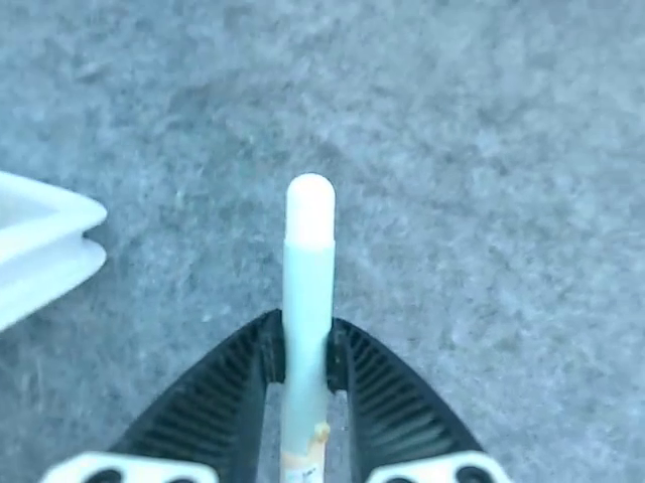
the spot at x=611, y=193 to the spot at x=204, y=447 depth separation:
5.5 centimetres
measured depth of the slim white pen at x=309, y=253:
10.5 centimetres
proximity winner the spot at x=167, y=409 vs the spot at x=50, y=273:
the spot at x=167, y=409
